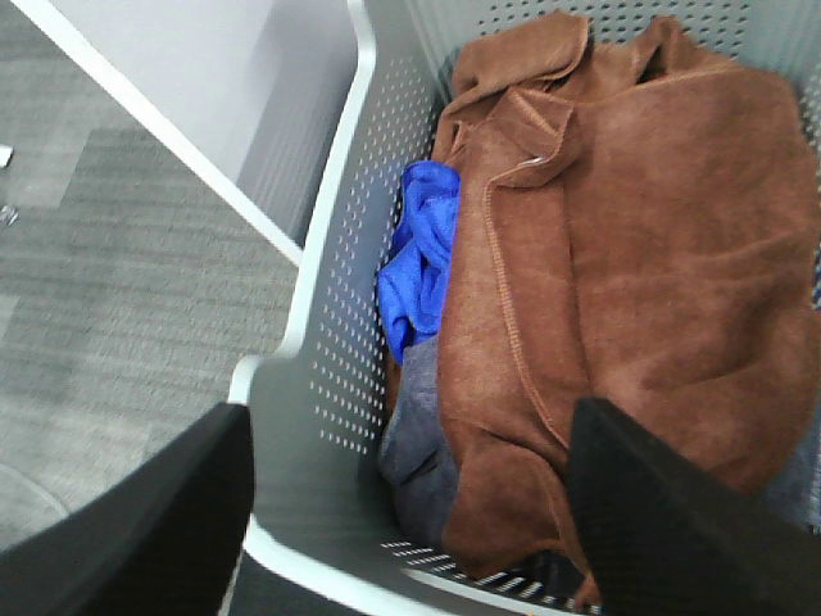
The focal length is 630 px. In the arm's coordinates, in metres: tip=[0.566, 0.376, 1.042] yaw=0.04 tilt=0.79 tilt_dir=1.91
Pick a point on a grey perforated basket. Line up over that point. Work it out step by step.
Grey perforated basket: at (323, 531)
Going straight down, the gripper lands at: (517, 502)
Error right in the image ≈ -0.088 m
Error up in the image ≈ -0.014 m
Image right, in the arm's axes = (cos(yaw), sin(yaw)) = (cos(0.04), sin(0.04)) = (0.999, 0.040)
Image up, in the arm's axes = (-sin(yaw), cos(yaw)) = (-0.040, 0.999)
Move = error right × image right + error up × image up = -0.088 × (0.999, 0.040) + (-0.014) × (-0.040, 0.999) = (-0.087, -0.018) m
Goal = tip + move = (0.566, 0.376) + (-0.087, -0.018) = (0.479, 0.358) m
Length of the move = √((-0.087)² + (-0.018)²) = 0.089 m
Lined up already (within 0.02 m)? 0.089 ≥ 0.02, so no
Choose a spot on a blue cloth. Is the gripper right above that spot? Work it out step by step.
Blue cloth: at (412, 285)
Going straight down, the gripper lands at: (517, 502)
Error right in the image ≈ -0.061 m
Error up in the image ≈ 0.131 m
Image right, in the arm's axes = (cos(yaw), sin(yaw)) = (cos(0.04), sin(0.04)) = (0.999, 0.040)
Image up, in the arm's axes = (-sin(yaw), cos(yaw)) = (-0.040, 0.999)
Move = error right × image right + error up × image up = -0.061 × (0.999, 0.040) + 0.131 × (-0.040, 0.999) = (-0.066, 0.128) m
Goal = tip + move = (0.566, 0.376) + (-0.066, 0.128) = (0.500, 0.504) m
Length of the move = √((-0.066)² + 0.128²) = 0.144 m
Lined up (within 0.02 m)? 0.144 ≥ 0.02, so no
